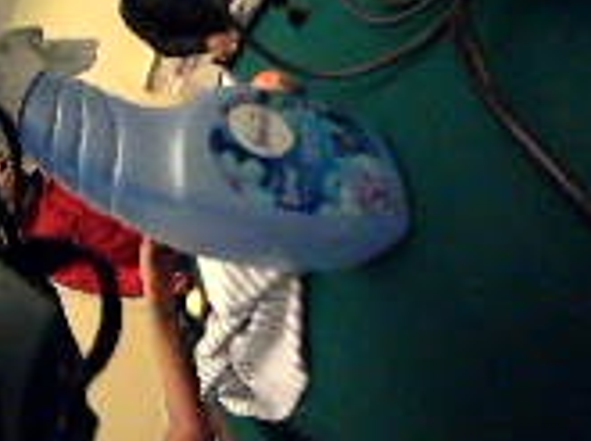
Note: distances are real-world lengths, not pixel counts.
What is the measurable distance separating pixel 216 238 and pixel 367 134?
105 mm

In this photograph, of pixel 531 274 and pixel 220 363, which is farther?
pixel 220 363

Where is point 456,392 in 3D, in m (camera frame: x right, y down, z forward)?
(0.071, 0.088, 0.105)

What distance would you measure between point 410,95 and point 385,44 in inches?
2.73

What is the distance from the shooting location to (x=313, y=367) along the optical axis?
0.213 m

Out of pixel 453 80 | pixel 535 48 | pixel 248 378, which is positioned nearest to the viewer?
pixel 535 48

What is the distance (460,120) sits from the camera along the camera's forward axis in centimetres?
12.1

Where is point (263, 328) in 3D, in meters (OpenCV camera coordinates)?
(-0.031, 0.097, 0.244)

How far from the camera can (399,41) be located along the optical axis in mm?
172

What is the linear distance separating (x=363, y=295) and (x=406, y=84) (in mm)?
148

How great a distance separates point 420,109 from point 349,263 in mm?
104

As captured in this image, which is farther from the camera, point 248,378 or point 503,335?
point 248,378

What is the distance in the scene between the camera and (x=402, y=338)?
0.141 meters

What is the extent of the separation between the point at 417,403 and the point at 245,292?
0.152 metres

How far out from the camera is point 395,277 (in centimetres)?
15.2

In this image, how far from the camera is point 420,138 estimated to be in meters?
0.146

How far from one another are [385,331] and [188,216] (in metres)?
0.125

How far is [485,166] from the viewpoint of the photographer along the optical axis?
10.7cm

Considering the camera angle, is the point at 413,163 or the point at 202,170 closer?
the point at 202,170

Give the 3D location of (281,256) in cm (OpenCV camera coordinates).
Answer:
(-0.7, 1.7, 12.8)

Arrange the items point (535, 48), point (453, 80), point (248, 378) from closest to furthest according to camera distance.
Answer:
1. point (535, 48)
2. point (453, 80)
3. point (248, 378)

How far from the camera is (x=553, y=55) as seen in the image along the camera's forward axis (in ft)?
0.231

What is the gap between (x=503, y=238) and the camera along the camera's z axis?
97 mm
